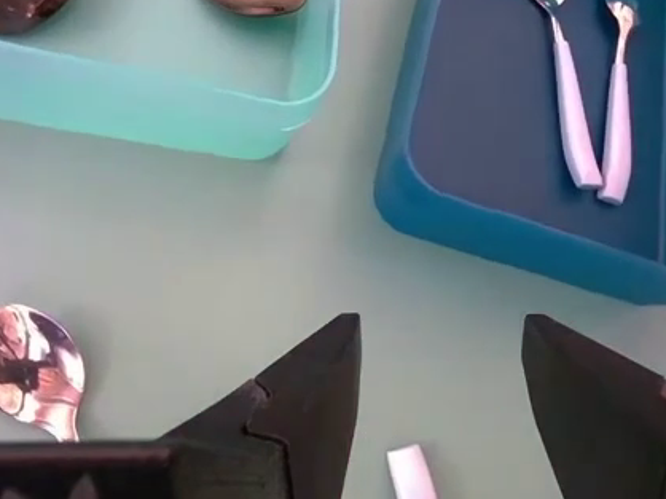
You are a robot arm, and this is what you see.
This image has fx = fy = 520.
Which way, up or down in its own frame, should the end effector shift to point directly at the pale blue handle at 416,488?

down

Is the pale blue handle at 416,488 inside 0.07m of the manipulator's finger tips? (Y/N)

N

